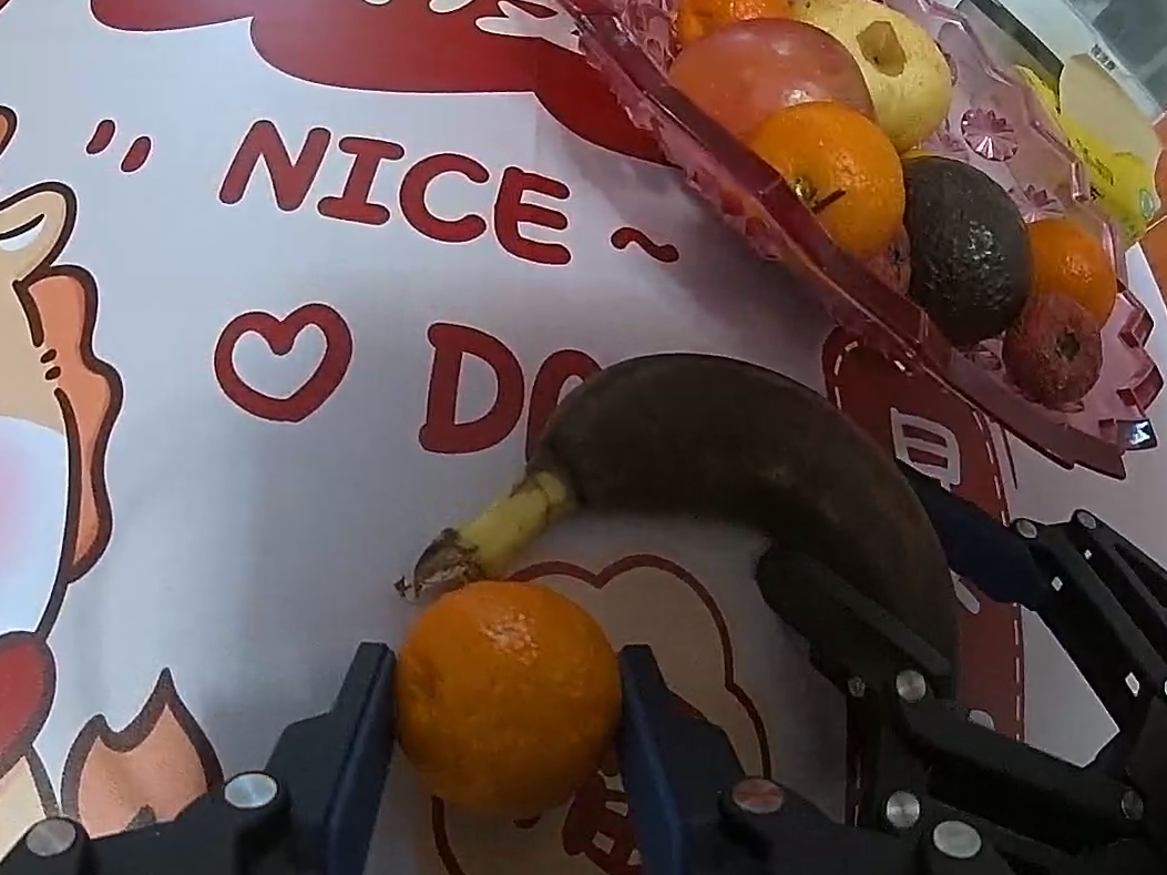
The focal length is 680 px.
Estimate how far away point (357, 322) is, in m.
0.148
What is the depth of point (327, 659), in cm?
12.6
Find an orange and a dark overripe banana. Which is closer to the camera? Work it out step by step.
Orange: at (507, 680), depth ≈ 9.9 cm
Dark overripe banana: at (673, 435), depth ≈ 13.5 cm
Comparison: 9.9 < 13.5
Answer: orange
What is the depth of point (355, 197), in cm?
15.8
